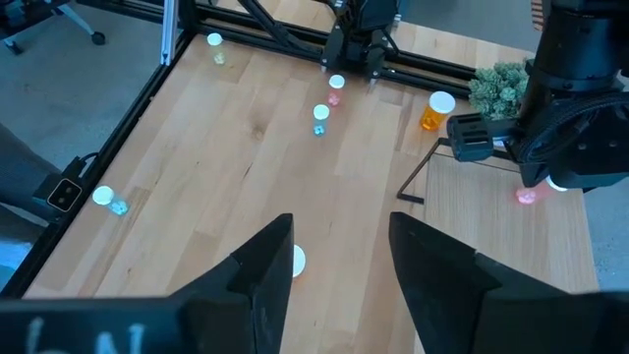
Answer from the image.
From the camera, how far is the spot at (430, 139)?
607 mm.
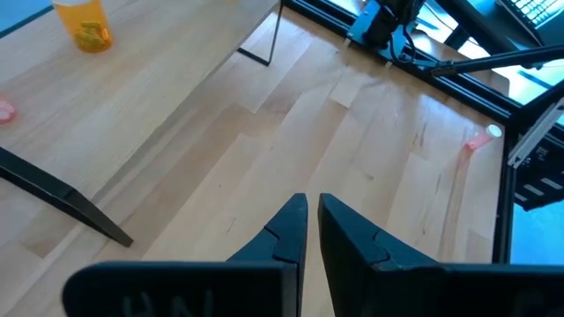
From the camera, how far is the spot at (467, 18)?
781 mm.
